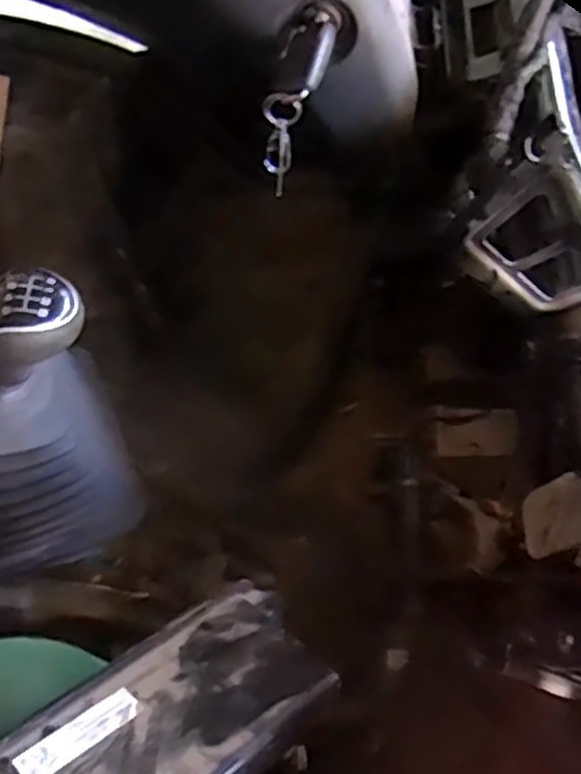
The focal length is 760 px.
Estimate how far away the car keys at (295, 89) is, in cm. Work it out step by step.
Opposite edges: (325, 10), (266, 171)
Actual size ≈ 13.2 cm
Apparent size = √((325 − 266)² + (171 − 10)²) = 171 px
Depth = focal length × actual size / apparent size = 760 × 13.2 / 171 = 58.7 cm
